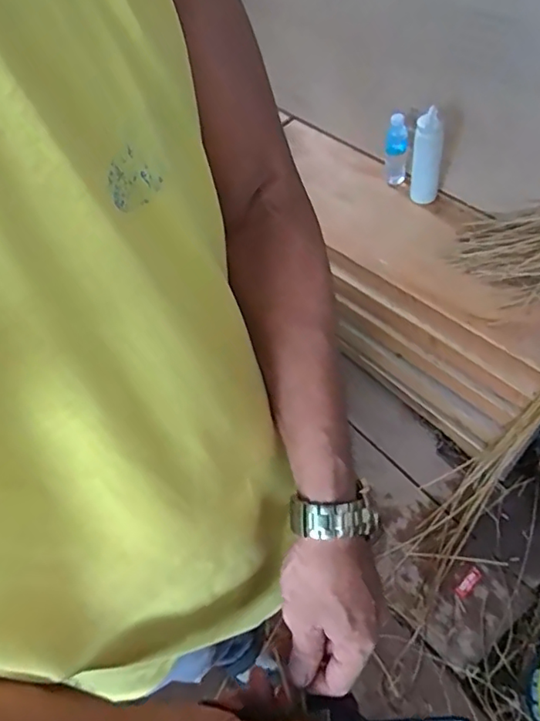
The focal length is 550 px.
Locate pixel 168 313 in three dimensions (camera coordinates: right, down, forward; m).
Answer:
(-0.047, -0.022, 0.253)

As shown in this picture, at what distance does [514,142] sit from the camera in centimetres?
149.6

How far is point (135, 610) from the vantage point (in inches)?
13.77

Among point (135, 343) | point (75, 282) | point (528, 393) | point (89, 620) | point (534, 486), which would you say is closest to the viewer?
point (75, 282)

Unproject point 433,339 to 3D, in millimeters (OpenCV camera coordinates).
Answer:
(376, -49, 1258)

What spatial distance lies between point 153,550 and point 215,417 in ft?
0.287

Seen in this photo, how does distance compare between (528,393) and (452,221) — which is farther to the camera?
(452,221)

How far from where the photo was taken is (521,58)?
142.1cm

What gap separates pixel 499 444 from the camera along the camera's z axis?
121.4 centimetres

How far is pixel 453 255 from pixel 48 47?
4.020ft

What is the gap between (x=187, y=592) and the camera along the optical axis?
375mm

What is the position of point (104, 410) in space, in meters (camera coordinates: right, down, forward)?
(-0.074, 0.022, 0.243)

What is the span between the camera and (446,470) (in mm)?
1303

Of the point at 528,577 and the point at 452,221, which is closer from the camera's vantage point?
the point at 528,577

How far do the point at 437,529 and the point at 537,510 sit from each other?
23.4 centimetres

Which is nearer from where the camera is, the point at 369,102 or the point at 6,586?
the point at 6,586

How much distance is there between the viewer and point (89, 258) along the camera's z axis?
0.210m

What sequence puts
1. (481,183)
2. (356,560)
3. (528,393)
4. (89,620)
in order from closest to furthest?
(89,620), (356,560), (528,393), (481,183)

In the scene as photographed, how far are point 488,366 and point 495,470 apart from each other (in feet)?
0.832

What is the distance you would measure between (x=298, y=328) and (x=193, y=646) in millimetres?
289

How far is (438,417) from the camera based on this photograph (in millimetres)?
1340

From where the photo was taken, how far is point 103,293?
8.72 inches

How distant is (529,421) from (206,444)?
987mm
